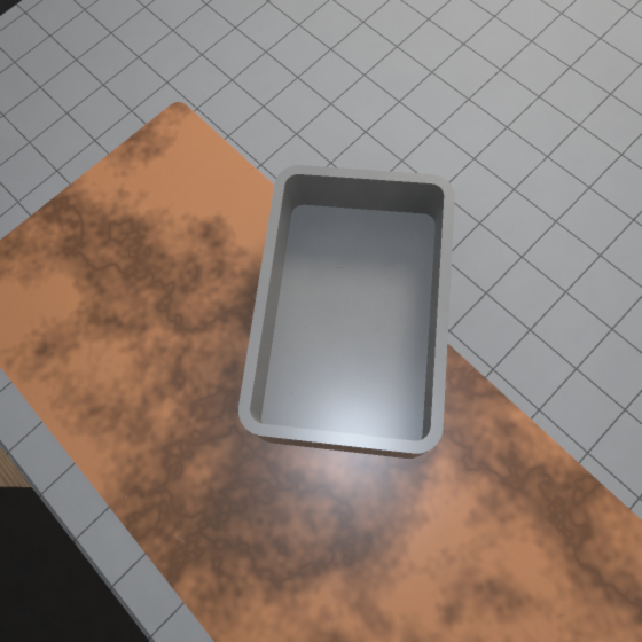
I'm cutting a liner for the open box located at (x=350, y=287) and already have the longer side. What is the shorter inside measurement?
Approx. 0.091 metres.
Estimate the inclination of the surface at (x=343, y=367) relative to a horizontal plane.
Approx. 0 deg.
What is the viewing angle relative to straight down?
Approx. 18 deg.
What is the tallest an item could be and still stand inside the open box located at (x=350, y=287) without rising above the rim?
Approx. 0.035 metres.
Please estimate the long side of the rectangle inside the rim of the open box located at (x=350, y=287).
Approx. 0.145 metres.
